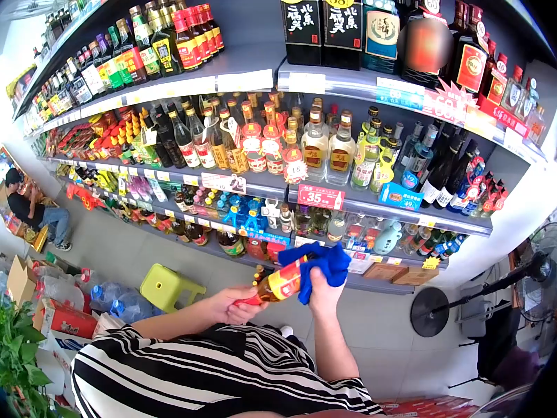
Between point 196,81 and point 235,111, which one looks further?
point 235,111

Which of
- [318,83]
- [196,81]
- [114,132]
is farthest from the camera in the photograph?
[114,132]

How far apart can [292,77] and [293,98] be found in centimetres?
33.4

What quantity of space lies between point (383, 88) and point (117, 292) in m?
1.73

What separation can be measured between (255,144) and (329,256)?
0.43 meters

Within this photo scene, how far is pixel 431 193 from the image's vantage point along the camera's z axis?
1.819 ft

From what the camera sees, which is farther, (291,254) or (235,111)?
(235,111)

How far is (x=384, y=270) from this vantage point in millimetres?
1110

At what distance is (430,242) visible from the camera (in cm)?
80.2

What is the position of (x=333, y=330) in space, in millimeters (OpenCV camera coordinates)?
(109, 231, 352)

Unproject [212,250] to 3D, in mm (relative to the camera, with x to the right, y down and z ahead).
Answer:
(-470, 305, 1470)

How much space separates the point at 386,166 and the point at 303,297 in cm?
44.6

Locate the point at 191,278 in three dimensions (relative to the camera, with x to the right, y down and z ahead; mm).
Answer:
(-658, 540, 1487)

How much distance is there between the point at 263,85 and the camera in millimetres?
397

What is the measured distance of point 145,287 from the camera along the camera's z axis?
112.6 cm

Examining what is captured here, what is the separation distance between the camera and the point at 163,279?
1172mm

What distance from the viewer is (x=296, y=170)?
0.65 meters

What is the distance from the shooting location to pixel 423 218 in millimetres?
621

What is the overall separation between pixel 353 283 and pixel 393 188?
100.6cm

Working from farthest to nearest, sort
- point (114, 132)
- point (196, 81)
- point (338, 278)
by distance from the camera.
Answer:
point (114, 132) → point (196, 81) → point (338, 278)

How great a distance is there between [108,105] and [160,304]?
117.4cm

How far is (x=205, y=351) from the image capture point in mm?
208
